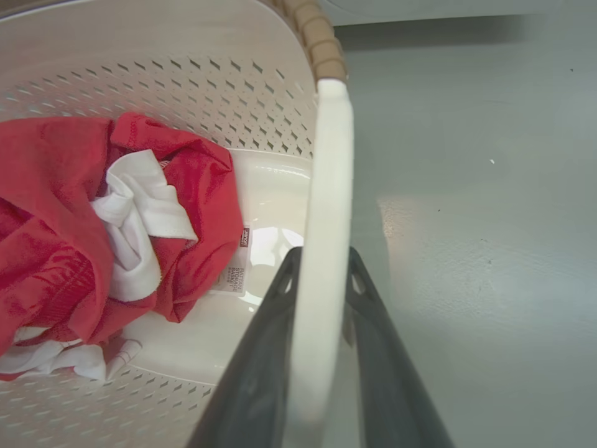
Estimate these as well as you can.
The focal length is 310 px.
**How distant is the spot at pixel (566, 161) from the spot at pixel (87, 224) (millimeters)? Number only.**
305

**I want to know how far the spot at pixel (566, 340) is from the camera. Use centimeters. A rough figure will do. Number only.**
17

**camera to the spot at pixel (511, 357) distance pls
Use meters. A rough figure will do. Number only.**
0.18

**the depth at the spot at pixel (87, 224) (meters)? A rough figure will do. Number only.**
0.19

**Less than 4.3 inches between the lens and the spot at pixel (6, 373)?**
No.

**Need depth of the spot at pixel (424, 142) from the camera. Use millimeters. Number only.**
223

